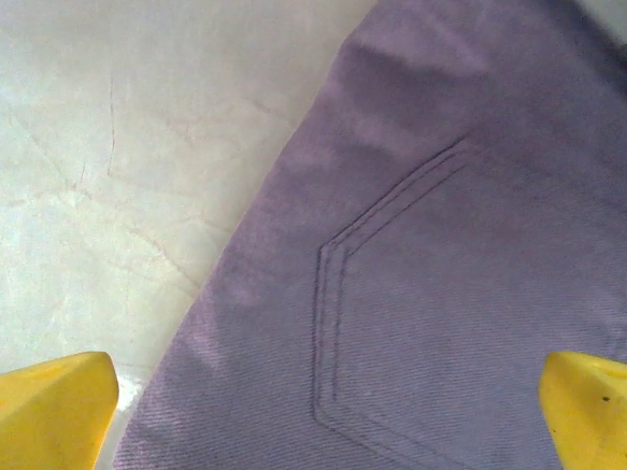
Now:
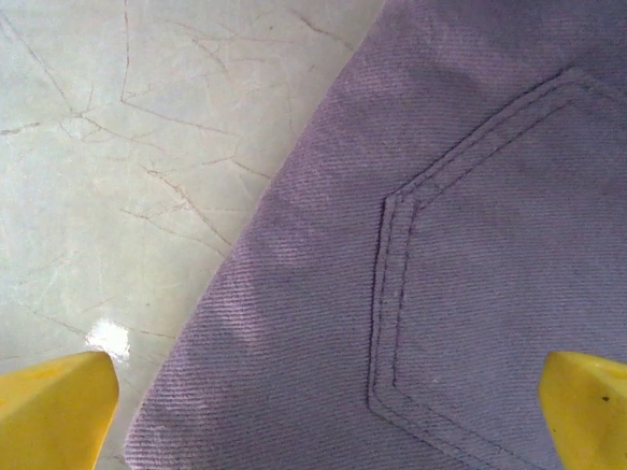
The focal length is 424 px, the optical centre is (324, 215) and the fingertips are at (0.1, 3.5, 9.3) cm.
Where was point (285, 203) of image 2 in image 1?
[241, 255]
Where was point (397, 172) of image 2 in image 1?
[329, 227]
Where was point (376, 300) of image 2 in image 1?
[317, 329]
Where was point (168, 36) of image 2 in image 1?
[146, 120]
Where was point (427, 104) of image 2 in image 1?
[351, 173]
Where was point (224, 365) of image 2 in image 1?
[194, 387]
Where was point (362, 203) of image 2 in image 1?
[303, 252]
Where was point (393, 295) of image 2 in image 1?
[330, 324]
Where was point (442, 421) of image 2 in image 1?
[376, 427]
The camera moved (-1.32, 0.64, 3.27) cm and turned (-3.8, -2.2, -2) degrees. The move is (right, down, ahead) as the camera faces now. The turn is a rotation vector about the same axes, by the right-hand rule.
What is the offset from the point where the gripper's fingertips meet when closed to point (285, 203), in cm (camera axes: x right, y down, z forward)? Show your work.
In image 1: (241, 255)
Lens distortion: small
Without the rotation = (241, 255) rotated by (3.8, 2.2, 2) degrees = (257, 224)
Parallax in x = 257 - 285 = -28 px
Pixels from centre = 257 - 324 = -67 px
Depth = (focal length · move right - pixels from centre · move ahead) / parallax = (424 · (-1.32) - (-67) · 3.27) / (-28) = (-559.68 - (-219.09)) / (-28) = -340.59 / (-28) = 12.2 cm
Right of the camera = (x - centre x) · depth / focal length = (285 - 324) · 12.2 / 424 = -1.1 cm
Down from the camera = (y - centre y) · depth / focal length = (203 - 215) · 12.2 / 424 = -0.3 cm
Offset = (right, down, depth) - fingertips = (-1.1, -0.3, 12.2) - (0.1, 3.5, 9.3) = (-1.2, -3.8, 2.9) cm
If I closed now, would that point be between the fingertips? no
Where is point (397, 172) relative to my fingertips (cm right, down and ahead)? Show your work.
In image 1: (329, 227)
Lens distortion: small
Without the rotation = (329, 227) rotated by (3.8, 2.2, 2) degrees = (345, 199)
Parallax in x = 345 - 397 = -52 px
Pixels from centre = 345 - 324 = 21 px
Depth = (focal length · move right - pixels from centre · move ahead) / parallax = (424 · (-1.32) - 21 · 3.27) / (-52) = (-559.68 - 68.67) / (-52) = -628.35 / (-52) = 12.1 cm
Right of the camera = (x - centre x) · depth / focal length = (397 - 324) · 12.1 / 424 = 2.1 cm
Down from the camera = (y - centre y) · depth / focal length = (172 - 215) · 12.1 / 424 = -1.2 cm
Offset = (right, down, depth) - fingertips = (2.1, -1.2, 12.1) - (0.1, 3.5, 9.3) = (2.0, -4.7, 2.8) cm
If I closed now, would that point be between the fingertips? no
